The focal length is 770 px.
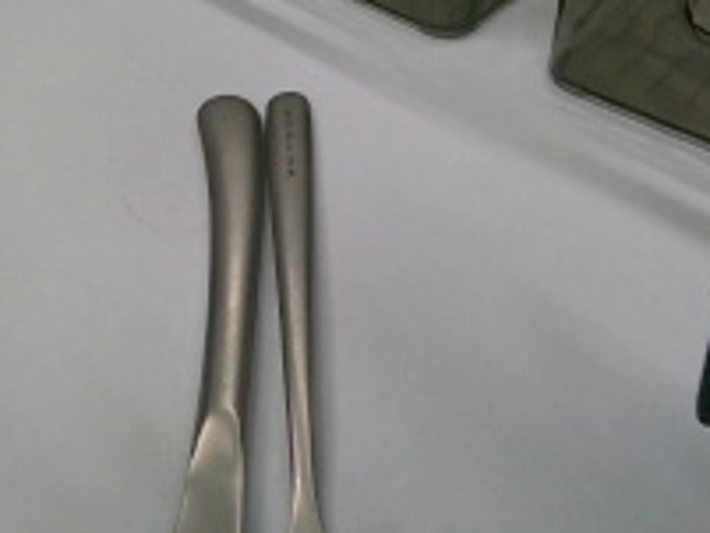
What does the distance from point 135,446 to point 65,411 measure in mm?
19

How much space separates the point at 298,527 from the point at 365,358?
40mm

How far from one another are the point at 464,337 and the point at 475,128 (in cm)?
6.9

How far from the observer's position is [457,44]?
242 mm

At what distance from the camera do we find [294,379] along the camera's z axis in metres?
0.17

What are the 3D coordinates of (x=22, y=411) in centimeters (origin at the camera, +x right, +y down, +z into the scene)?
(-7.4, 3.3, 16.6)

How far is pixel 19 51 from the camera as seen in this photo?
0.25 m

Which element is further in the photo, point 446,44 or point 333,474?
point 446,44

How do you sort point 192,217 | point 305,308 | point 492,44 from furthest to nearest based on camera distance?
point 492,44 → point 192,217 → point 305,308

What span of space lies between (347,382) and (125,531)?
2.13 inches

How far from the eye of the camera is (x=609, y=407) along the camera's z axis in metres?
0.16

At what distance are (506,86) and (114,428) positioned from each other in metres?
0.14

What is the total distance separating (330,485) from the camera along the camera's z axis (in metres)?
0.15

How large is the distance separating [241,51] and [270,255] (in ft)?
0.29

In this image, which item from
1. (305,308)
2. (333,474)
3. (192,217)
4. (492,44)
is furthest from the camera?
(492,44)

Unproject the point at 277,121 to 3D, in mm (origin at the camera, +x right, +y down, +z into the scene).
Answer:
(-23, -42, 217)

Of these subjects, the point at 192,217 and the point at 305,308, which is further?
the point at 192,217

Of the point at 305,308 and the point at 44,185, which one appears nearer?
the point at 305,308

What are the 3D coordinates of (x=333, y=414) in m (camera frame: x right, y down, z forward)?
(-0.005, 0.031, 0.164)

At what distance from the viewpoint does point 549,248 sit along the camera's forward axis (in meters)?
0.19

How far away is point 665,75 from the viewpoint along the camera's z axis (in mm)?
204

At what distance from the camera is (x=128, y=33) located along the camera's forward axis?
0.837 ft

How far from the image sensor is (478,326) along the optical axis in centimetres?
17.6
